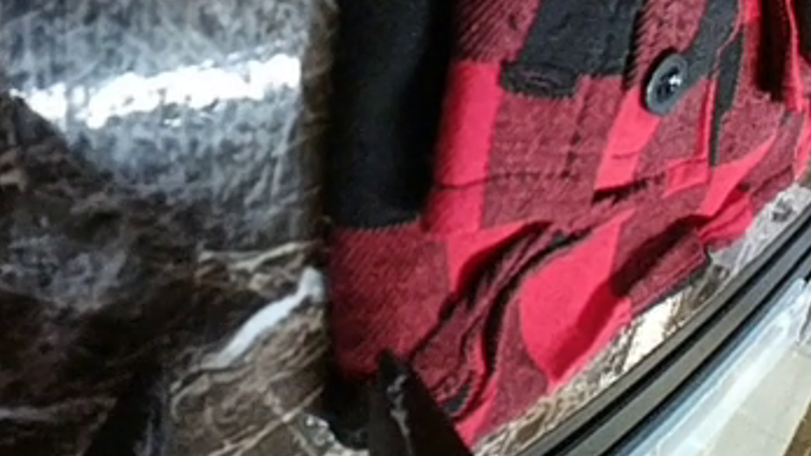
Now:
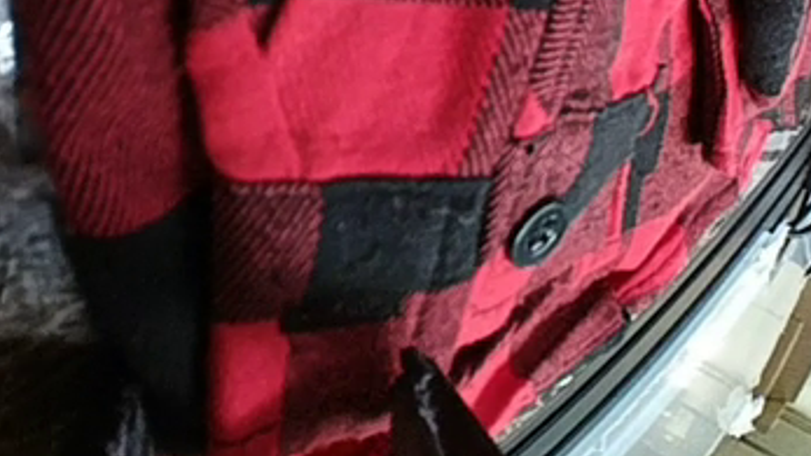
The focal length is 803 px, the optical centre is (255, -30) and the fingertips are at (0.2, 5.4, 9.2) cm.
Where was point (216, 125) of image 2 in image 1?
out of view
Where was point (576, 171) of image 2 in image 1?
[693, 29]
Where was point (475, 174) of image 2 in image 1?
out of view
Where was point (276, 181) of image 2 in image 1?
out of view
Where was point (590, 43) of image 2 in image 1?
out of view
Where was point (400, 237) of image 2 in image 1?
[586, 13]
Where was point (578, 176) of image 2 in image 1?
[694, 37]
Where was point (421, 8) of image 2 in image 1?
out of view
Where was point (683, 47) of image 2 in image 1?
out of view
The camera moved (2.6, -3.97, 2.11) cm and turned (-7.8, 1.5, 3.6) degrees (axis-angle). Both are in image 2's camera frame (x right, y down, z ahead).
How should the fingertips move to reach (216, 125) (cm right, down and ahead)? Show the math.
Match in image 1: out of view, so can't triangulate
Depth ≈ 7.7 cm
Right of the camera = (x - centre x) × depth / focal length = (216 - 255) × 7.7 / 803 = -0.4 cm
Down from the camera = (y - centre y) × depth / focal length = (125 - (-30)) × 7.7 / 803 = 1.5 cm
From the fingertips = (right, down, depth) - fingertips = (-0.4, 1.5, 7.7) - (0.2, 5.4, 9.2) = (-0.6, -3.9, -1.5) cm
If I closed now, would that point be between the fingertips? no
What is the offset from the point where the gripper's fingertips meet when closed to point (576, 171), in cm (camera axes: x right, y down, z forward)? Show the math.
Match in image 1: (693, 29)
Lens distortion: noticeable, but triangulation still works here
Without the rotation = (693, 29) rotated by (7.8, -1.5, -3.6) degrees = (666, -107)
Disparity in y = -107 - 171 = -278 px
Pixels from centre = -107 - (-30) = -77 px
Depth = (focal length × move down - pixels from centre × move ahead) / disparity = (803 × (-3.97) - (-77) × 2.11) / (-278) = (-3187.91 - (-162.47)) / (-278) = -3025.44 / (-278) = 10.9 cm
Right of the camera ≈ 4.7 cm
Down from the camera ≈ 3.0 cm
From the fingertips = (right, down, depth) - fingertips = (4.7, 3.0, 10.9) - (0.2, 5.4, 9.2) = (4.5, -2.4, 1.7) cm
If I closed now, would that point be between the fingertips? no
